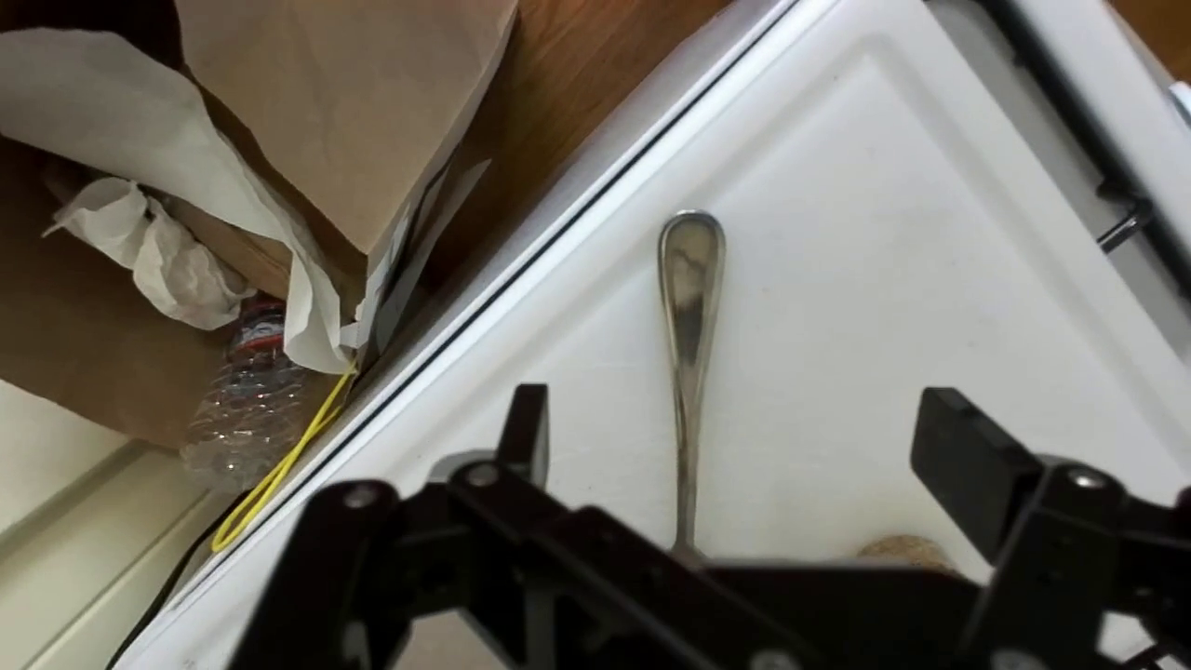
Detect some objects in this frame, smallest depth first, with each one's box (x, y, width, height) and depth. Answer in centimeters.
- silver metal spoon: [659, 211, 66, 353], 22.9 cm
- brown paper bag: [0, 0, 515, 447], 36.1 cm
- yellow cord: [210, 366, 145, 187], 37.0 cm
- crumpled white paper: [0, 29, 348, 344], 38.9 cm
- crumpled white paper: [45, 178, 209, 152], 45.2 cm
- clear plastic bottle: [181, 296, 126, 196], 45.8 cm

